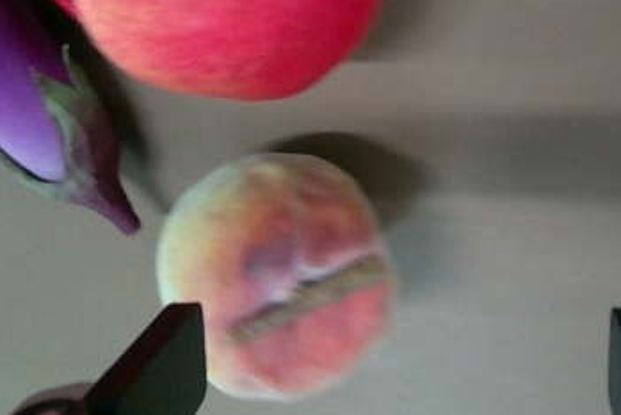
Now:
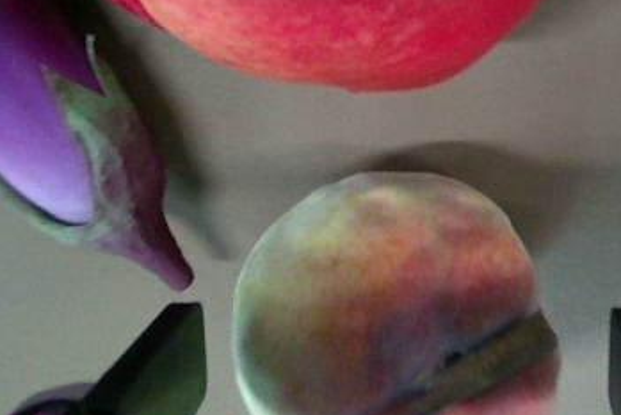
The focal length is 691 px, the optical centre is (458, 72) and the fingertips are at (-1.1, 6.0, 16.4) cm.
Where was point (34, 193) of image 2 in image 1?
[21, 157]
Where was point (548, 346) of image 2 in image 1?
[380, 277]
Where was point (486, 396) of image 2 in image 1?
[329, 310]
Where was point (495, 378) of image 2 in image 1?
[335, 298]
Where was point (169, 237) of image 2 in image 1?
[122, 194]
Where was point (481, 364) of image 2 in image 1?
[325, 287]
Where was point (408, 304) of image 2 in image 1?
[274, 244]
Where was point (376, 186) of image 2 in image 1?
[264, 162]
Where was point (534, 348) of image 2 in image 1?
[367, 278]
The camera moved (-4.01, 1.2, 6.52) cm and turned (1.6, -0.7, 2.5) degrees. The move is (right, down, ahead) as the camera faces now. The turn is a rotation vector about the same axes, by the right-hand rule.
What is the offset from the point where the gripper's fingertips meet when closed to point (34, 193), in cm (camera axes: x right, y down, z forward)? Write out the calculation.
Match in image 1: (21, 157)
Lens distortion: small
Without the rotation = (21, 157) rotated by (-1.6, 0.7, -2.5) degrees = (35, 195)
Shift in y = 195 − 193 = 2 px, too small to triangulate
Depth by eye ≈ 17.1 cm
Right of the camera = (x − centre x) × depth / focal length = (34 − 458) × 17.1 / 691 = -10.5 cm
Down from the camera = (y − centre y) × depth / focal length = (193 − 72) × 17.1 / 691 = 3.0 cm
From the fingertips = (right, down, depth) − fingertips = (-10.5, 3.0, 17.1) − (-1.1, 6.0, 16.4) = (-9.4, -3.0, 0.7) cm
Is that point where the fingertips would close? no
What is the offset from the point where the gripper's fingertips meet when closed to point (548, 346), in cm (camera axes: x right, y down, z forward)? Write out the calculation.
Match in image 1: (380, 277)
Lens distortion: small
Without the rotation = (380, 277) rotated by (-1.6, 0.7, -2.5) degrees = (397, 301)
Shift in x = 397 − 548 = -151 px
Pixels from centre = 397 − 458 = -61 px
Depth = (focal length × move right − pixels from centre × move ahead) / shift = (691 × (-4.01) − (-61) × 6.52) / (-151) = (-2770.91 − (-397.72)) / (-151) = -2373.19 / (-151) = 15.7 cm
Right of the camera = (x − centre x) × depth / focal length = (548 − 458) × 15.7 / 691 = 2.0 cm
Down from the camera = (y − centre y) × depth / focal length = (346 − 72) × 15.7 / 691 = 6.2 cm
From the fingertips = (right, down, depth) − fingertips = (2.0, 6.2, 15.7) − (-1.1, 6.0, 16.4) = (3.1, 0.2, -0.7) cm
Is that point where the fingertips would close? maybe
